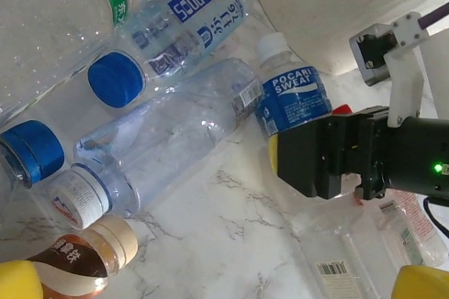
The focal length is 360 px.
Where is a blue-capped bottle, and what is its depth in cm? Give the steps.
Position in the image: (165, 38)
Edges: (145, 6), (194, 67)
Apparent size = sqrt((194 - 145)^2 + (67 - 6)^2) = 78 px
Actual size ≈ 5.1 cm
Depth = focal length * actual size / apparent size = 360 * 5.1 / 78 = 23.5 cm
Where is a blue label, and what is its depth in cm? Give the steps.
Position in the image: (294, 100)
Edges: (257, 112), (323, 86)
Apparent size = sqrt((323 - 257)^2 + (112 - 86)^2) = 71 px
Actual size ≈ 6.1 cm
Depth = focal length * actual size / apparent size = 360 * 6.1 / 71 = 30.9 cm
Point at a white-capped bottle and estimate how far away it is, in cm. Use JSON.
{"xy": [10, 29], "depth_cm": 17.0}
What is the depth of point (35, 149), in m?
0.177
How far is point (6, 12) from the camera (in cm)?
17.2
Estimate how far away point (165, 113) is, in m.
0.230
